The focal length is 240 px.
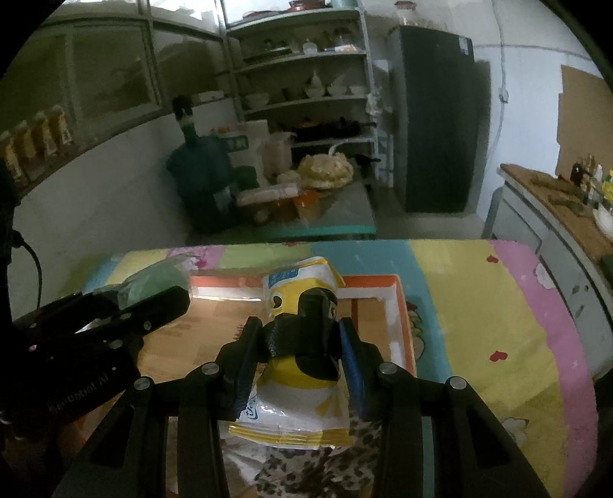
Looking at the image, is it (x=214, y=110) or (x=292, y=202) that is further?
(x=214, y=110)

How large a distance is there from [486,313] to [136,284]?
0.306m

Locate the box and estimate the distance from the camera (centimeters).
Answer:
(399, 326), 18.3 centimeters

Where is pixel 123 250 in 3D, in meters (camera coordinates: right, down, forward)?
(-0.589, -0.036, 0.619)

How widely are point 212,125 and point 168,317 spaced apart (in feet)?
4.642

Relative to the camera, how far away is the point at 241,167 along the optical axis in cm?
113.0

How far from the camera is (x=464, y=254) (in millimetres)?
253

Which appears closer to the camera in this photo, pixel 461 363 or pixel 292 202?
pixel 461 363

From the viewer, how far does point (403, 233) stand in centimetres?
158.2

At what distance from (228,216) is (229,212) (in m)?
0.015

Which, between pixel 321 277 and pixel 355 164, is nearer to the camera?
pixel 321 277

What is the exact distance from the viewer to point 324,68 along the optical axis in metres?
1.393

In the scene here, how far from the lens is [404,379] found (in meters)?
0.068

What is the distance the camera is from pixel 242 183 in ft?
3.575

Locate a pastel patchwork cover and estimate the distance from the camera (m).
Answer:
(479, 314), 0.187 m

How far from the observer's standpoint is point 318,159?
3.509 ft

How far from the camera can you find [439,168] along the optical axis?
4.809 feet

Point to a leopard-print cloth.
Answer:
[307, 471]

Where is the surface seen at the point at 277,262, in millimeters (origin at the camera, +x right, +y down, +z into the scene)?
(-31, 1, 299)

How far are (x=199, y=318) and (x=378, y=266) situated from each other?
8.38 inches
